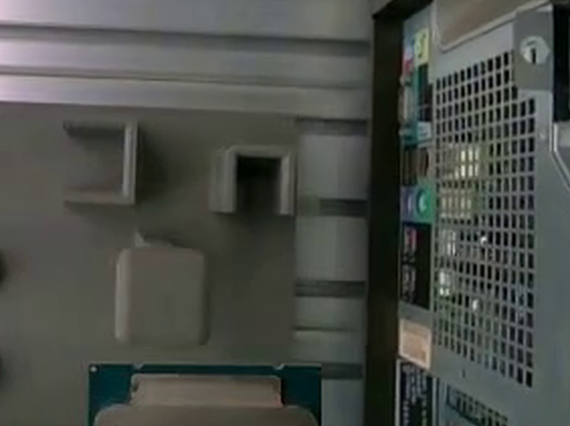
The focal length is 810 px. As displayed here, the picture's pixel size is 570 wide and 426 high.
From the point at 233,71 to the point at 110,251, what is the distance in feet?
0.350

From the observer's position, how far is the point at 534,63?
0.844 ft

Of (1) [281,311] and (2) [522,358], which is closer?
(2) [522,358]

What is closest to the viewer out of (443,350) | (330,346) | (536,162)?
(536,162)

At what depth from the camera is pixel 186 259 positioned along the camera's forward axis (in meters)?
0.245

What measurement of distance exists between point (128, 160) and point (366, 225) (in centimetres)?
13.0

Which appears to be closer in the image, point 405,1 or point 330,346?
point 405,1

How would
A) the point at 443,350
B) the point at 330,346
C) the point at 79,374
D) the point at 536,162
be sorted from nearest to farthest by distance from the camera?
the point at 536,162 → the point at 443,350 → the point at 79,374 → the point at 330,346

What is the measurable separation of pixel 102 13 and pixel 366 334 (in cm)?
20.0

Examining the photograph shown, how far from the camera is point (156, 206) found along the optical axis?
0.381 m

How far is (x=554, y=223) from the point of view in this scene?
0.256 m

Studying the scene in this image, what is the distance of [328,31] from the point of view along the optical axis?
0.403 meters

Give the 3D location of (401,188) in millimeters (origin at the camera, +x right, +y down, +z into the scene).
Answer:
(53, -12, 390)

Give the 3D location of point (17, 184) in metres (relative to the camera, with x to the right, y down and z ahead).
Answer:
(-0.127, -0.013, 0.368)

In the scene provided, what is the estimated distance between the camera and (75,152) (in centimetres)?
37.3

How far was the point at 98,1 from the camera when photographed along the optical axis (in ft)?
1.250

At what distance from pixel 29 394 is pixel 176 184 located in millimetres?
121

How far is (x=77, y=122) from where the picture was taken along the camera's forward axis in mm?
338

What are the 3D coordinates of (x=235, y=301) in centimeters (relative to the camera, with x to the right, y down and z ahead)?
(-2.4, 4.2, 38.9)

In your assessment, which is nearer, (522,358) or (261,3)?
(522,358)

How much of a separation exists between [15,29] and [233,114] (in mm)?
115

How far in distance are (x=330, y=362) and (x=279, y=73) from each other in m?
0.144

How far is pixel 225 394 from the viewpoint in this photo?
0.517 ft
